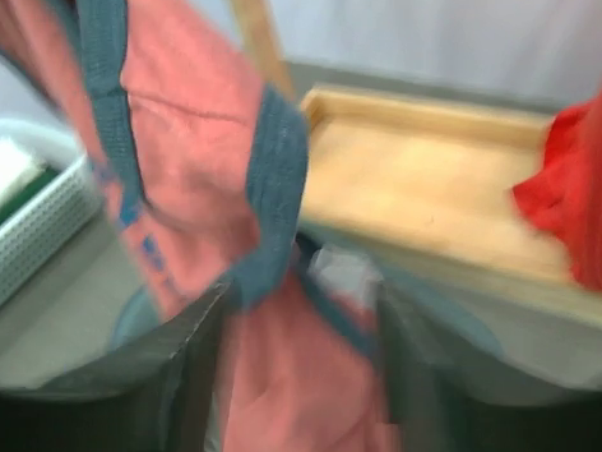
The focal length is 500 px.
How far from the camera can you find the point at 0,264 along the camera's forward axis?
2.069 feet

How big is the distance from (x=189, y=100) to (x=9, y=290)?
0.621 m

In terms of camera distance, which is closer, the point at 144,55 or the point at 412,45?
the point at 144,55

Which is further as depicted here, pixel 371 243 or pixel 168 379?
pixel 371 243

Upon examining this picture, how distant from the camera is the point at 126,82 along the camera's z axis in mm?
175

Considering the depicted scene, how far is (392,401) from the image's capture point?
0.116 m

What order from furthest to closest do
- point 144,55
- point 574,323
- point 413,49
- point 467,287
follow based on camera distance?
1. point 413,49
2. point 467,287
3. point 574,323
4. point 144,55

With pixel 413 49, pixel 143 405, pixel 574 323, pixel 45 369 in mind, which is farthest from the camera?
pixel 413 49

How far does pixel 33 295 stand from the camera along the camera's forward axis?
676mm

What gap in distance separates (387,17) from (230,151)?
66.5 centimetres

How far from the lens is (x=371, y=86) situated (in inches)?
31.88

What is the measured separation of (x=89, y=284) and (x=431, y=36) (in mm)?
597

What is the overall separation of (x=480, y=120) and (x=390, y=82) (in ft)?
0.678

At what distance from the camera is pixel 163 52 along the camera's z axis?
0.173m

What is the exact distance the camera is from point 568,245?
508 mm

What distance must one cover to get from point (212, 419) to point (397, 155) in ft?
2.004

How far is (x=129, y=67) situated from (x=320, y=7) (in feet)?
2.304

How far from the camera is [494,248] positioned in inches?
21.98

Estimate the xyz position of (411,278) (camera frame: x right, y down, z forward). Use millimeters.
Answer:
(113, 54, 509)

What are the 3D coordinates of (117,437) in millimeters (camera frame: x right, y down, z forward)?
(-22, 26, 60)

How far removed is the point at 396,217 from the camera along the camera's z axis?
61.9cm

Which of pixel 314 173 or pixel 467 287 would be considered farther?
pixel 314 173

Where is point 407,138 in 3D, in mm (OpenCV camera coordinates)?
(150, -123, 703)
